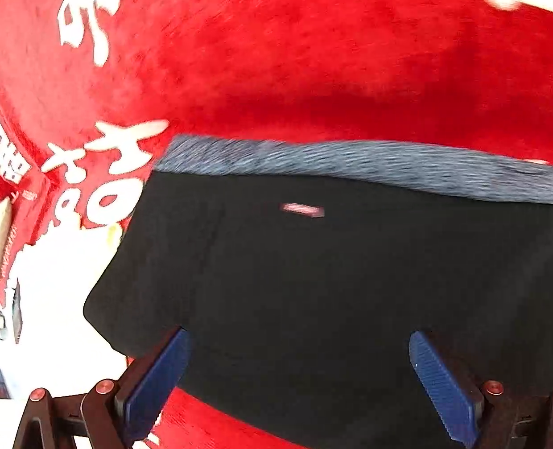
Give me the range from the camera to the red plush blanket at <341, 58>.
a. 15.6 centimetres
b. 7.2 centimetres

a. 15.6 centimetres

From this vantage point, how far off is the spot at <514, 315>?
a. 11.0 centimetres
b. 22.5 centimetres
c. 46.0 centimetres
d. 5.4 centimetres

a. 11.0 centimetres

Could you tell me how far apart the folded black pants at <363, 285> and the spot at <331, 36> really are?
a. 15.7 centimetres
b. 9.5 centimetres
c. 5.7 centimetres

a. 15.7 centimetres

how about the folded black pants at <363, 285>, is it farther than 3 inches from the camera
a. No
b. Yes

b. Yes

